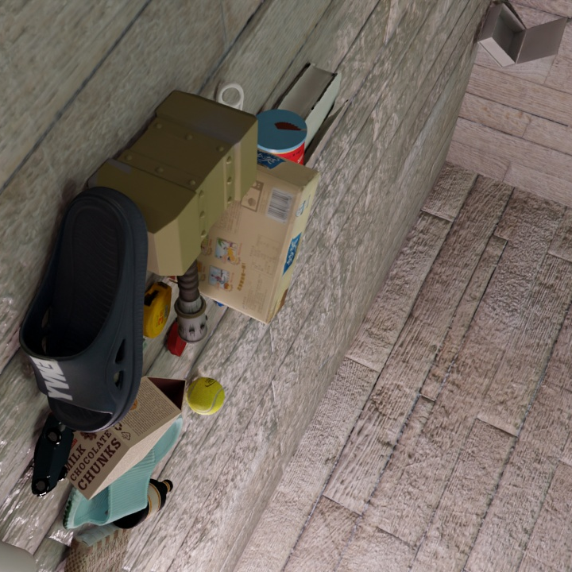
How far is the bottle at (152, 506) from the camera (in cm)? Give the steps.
Edges: (168, 479), (124, 529)
Actual size ≈ 11.1 cm
Size in the image = √((168 − 124)² + (529 − 479)²) = 67 px
Focal length ≈ 730 px
Depth = focal length × actual size / size in the image = 730 × 11.1 / 67 = 120.9 cm
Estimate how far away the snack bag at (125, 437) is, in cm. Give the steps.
Edges: (67, 480), (185, 383)
Actual size ≈ 19.8 cm
Size in the image = √((185 − 67)² + (480 − 383)²) = 153 px
Depth = focal length × actual size / size in the image = 730 × 19.8 / 153 = 94.5 cm
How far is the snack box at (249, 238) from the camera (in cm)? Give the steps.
Edges: (281, 158), (229, 308)
Actual size ≈ 19.6 cm
Size in the image = √((281 − 229)² + (308 − 158)²) = 159 px
Depth = focal length × actual size / size in the image = 730 × 19.6 / 159 = 90.0 cm
